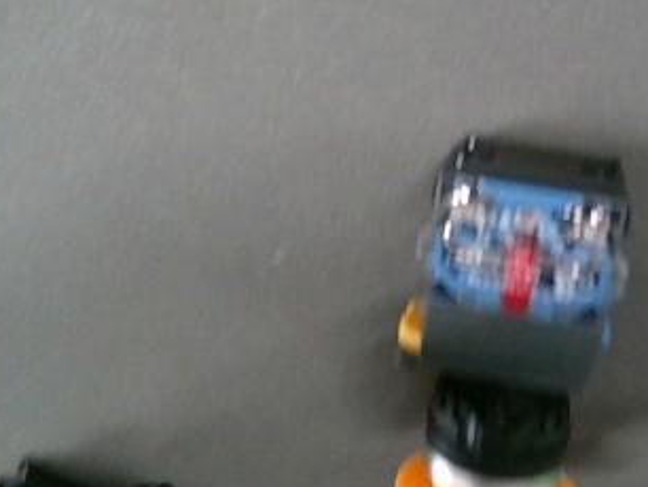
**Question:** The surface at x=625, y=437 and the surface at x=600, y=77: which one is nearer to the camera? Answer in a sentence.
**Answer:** Of the surface at x=625, y=437 and the surface at x=600, y=77, the one in front from the camera's view is the surface at x=600, y=77.

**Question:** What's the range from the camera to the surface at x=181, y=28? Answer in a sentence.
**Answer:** From where the picture was taken, the surface at x=181, y=28 is about 0.172 meters away.

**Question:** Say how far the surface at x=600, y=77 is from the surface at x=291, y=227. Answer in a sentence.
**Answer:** The distance from the surface at x=600, y=77 to the surface at x=291, y=227 is 0.073 meters.

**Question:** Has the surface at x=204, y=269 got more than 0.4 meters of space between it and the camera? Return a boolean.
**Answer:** False

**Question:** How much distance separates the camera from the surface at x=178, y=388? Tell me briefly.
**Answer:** The surface at x=178, y=388 sits 0.206 meters from the camera.

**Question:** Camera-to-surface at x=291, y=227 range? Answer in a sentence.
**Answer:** Looking through the camera, the surface at x=291, y=227 is about 0.182 meters away.

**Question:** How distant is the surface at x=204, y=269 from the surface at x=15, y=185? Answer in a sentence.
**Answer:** The 3D distance between the surface at x=15, y=185 and the surface at x=204, y=269 comes to 0.047 meters.

